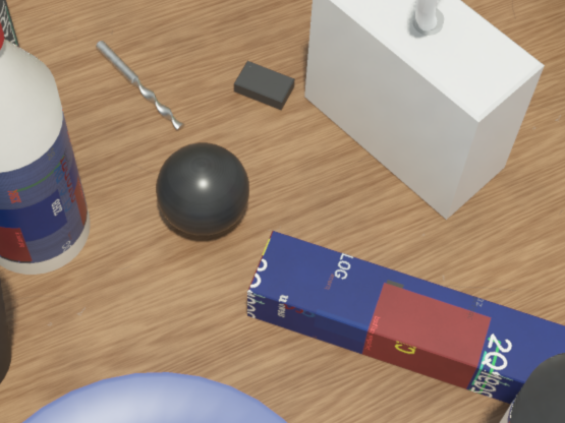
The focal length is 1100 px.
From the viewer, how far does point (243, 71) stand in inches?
29.03

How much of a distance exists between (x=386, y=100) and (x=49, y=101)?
206mm

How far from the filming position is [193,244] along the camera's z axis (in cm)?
68.6

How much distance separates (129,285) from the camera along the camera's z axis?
0.671m

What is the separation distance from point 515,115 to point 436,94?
6.3 centimetres

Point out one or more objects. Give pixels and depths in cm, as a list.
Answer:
- block (264, 84): 73.3 cm
- ball (203, 189): 64.4 cm
- bottle (6, 140): 55.0 cm

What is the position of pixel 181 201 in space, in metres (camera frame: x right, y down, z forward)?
(-0.059, -0.006, 0.647)

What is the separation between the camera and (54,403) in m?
0.615

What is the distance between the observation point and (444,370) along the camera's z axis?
0.631m

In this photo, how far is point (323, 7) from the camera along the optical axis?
25.56 inches

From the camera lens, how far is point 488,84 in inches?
24.00

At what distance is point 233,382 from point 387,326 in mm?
96

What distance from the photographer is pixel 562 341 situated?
24.46 inches

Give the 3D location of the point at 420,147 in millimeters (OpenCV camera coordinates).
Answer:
(84, -39, 665)
